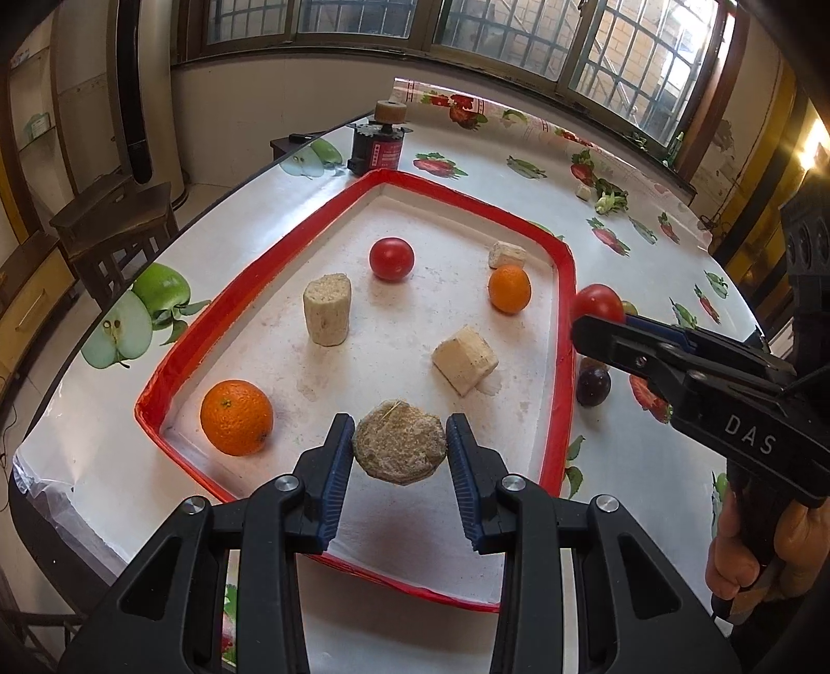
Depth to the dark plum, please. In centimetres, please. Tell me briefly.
It's roughly 18.7 centimeters from the lens.
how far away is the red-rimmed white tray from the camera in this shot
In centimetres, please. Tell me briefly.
Estimated at 18.5 centimeters.
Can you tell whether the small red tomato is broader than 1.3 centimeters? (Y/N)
Y.
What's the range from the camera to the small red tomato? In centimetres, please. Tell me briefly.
21.2 centimeters.
